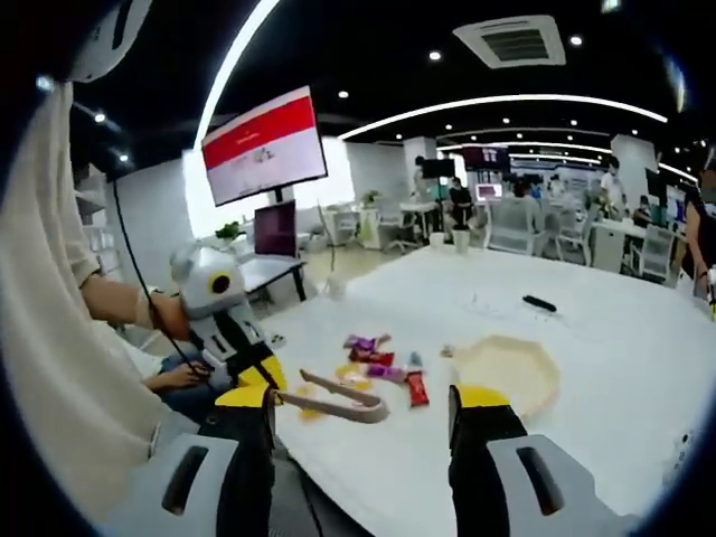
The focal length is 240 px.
> How much is the distance from the snacks seen at [375, 369] to the tray seen at [509, 370]? Round it. Don't use digits.
twenty-seven centimetres
> The snacks seen at [375, 369] and the spot at pixel [310, 413]: which is further from the camera?
the snacks seen at [375, 369]
> How far is the spot at pixel [310, 413] to the spot at pixel [514, 135]? Round it. Don't use digits.
six hundred seventy-four centimetres
> The tray seen at [509, 370] and the spot at pixel [159, 251]: how much farther off is the second one? Round it. Don't use digits.
two hundred seventy-three centimetres
> Do you think the spot at pixel [437, 444] or the spot at pixel [369, 180] is closer to the camera?
the spot at pixel [437, 444]
> From this vantage point, how far off is the spot at pixel [514, 135]? Round it. Don't use digits.
four hundred twenty-eight centimetres
